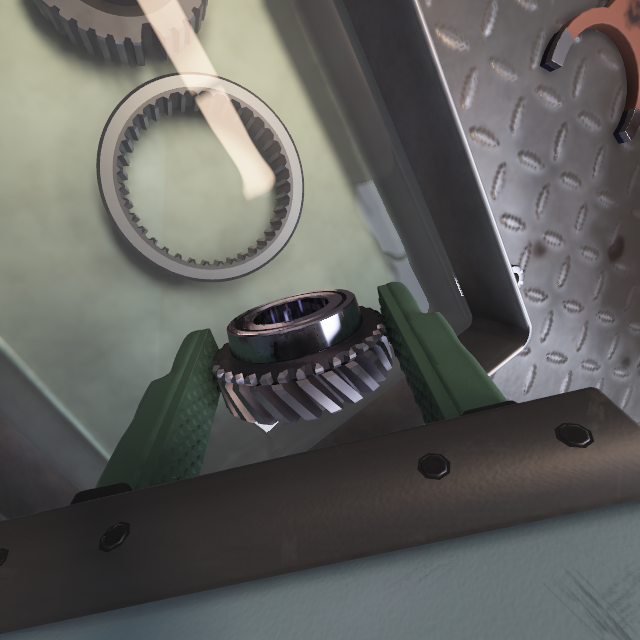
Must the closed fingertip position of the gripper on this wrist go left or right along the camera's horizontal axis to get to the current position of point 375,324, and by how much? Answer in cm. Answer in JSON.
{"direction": "right", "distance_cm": 2.8}

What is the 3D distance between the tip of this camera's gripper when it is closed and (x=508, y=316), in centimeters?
9.5

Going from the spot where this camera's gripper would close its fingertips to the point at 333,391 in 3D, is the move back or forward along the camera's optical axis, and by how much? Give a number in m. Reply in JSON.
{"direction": "back", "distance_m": 0.031}

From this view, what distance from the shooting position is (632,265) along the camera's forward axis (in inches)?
11.86

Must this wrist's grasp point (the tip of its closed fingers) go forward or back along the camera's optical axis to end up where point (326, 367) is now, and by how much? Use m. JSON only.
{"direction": "back", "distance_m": 0.037}

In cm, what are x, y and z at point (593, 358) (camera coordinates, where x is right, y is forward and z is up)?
(21.9, 30.6, -3.1)

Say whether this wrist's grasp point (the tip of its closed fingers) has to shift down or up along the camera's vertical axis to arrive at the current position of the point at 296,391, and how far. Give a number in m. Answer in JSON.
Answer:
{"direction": "down", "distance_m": 0.019}

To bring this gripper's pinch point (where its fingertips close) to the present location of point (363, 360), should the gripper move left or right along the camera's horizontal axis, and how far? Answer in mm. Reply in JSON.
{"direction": "right", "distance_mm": 22}

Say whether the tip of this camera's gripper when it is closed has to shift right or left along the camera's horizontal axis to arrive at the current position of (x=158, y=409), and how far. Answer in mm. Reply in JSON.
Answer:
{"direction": "left", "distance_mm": 37}

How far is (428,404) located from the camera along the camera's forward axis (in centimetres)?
9.2

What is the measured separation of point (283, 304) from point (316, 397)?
0.050m

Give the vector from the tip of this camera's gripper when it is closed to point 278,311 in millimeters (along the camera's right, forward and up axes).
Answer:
(-8, 1, 7)

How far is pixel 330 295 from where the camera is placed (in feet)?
0.477

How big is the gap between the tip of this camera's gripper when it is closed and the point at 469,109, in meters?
0.175

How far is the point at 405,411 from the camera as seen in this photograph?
166 millimetres

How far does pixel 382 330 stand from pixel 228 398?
57 mm

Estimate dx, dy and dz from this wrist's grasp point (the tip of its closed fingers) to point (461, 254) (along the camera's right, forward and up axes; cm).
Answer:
(7.3, 2.2, 3.3)

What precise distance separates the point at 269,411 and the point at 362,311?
5.6cm

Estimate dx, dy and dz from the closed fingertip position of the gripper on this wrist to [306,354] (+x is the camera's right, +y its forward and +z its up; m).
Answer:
(0.004, -0.034, -0.007)

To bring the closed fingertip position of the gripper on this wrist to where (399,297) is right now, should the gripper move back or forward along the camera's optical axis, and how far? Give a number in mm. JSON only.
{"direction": "back", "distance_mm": 21}
